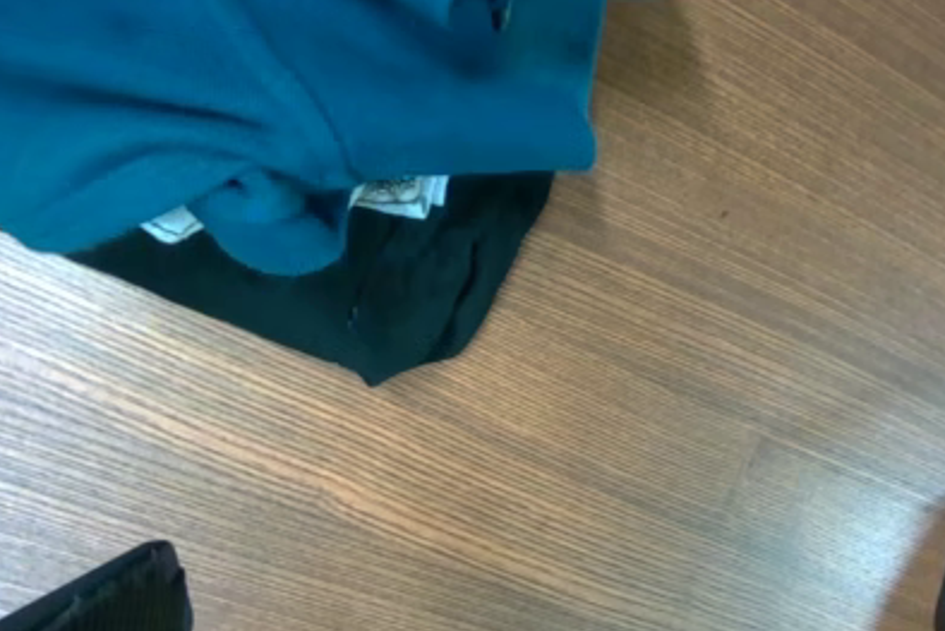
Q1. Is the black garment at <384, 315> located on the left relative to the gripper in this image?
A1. yep

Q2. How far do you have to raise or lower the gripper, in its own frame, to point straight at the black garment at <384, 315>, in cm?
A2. 5 cm down.

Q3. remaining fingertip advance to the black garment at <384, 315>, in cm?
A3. Roughly 17 cm.

